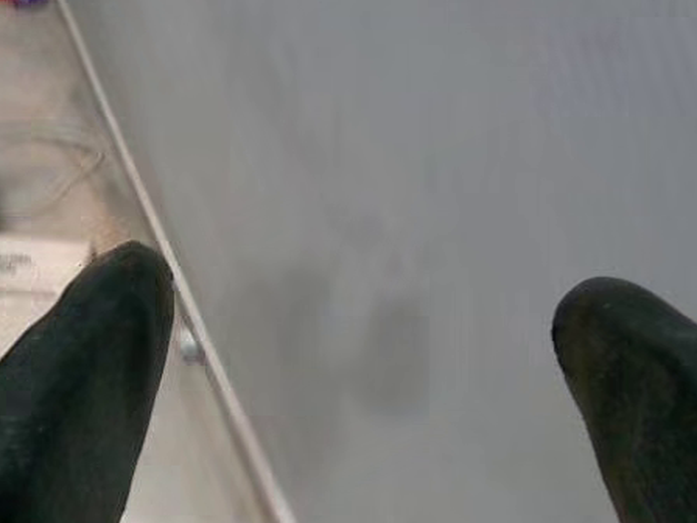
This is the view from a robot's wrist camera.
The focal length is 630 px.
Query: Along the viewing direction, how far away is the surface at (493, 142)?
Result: about 0.207 meters
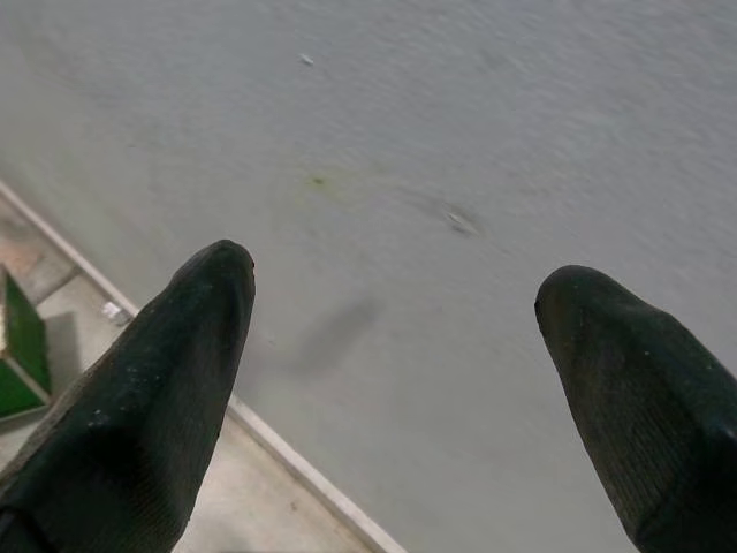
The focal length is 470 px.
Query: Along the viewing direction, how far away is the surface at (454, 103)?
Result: about 0.150 meters
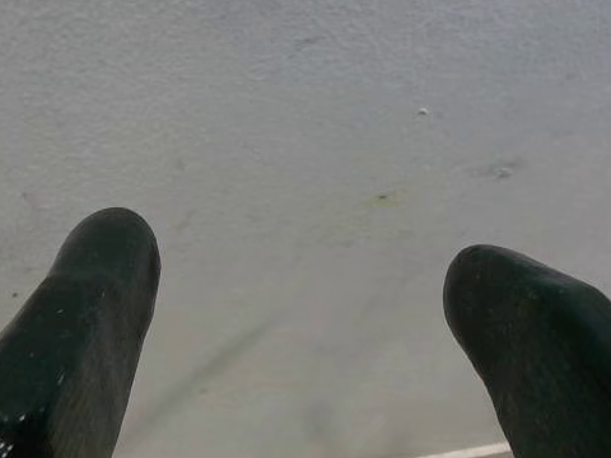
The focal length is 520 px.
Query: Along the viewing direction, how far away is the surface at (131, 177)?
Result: about 0.240 meters
